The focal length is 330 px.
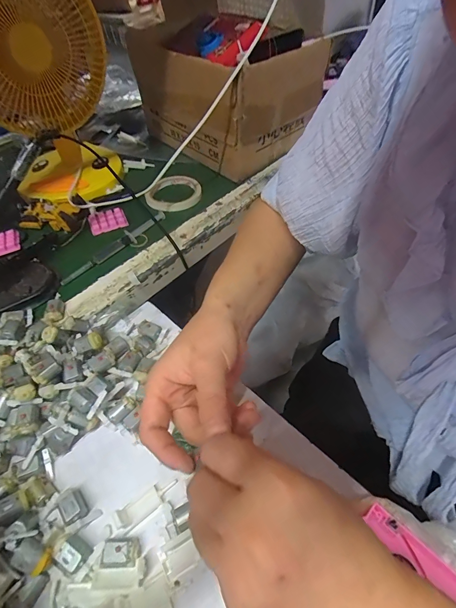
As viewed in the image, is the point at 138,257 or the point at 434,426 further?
the point at 138,257

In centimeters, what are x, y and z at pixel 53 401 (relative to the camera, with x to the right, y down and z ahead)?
(-18.7, 10.4, 35.6)

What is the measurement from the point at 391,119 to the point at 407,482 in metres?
0.311

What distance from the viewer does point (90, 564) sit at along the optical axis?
27.2cm

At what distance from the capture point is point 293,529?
149 mm

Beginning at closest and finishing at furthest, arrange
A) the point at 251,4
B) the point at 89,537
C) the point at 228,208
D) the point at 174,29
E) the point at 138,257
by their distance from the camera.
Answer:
the point at 89,537 < the point at 138,257 < the point at 228,208 < the point at 251,4 < the point at 174,29

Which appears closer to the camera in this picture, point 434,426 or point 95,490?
point 434,426

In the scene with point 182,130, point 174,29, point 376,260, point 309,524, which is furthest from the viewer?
point 174,29

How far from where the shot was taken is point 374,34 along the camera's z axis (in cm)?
22.3

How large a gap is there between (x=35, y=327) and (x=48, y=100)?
1.138ft

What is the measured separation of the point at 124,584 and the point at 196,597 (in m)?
0.059

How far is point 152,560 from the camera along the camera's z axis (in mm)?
280

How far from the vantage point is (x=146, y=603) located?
0.857 feet

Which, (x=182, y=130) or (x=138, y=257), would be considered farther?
(x=182, y=130)

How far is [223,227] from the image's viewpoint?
0.550m

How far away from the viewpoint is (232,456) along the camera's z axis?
0.572 ft

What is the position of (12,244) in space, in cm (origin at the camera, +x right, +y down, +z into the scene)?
(-33.7, -9.3, 52.0)

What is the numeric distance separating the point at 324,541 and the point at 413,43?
27.8 centimetres

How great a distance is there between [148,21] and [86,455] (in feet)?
5.445

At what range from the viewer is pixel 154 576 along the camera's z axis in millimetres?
273

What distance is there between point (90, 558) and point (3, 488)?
0.350 feet

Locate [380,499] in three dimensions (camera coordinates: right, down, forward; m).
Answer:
(0.126, 0.161, 0.275)

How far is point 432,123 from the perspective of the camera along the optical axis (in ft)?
0.657
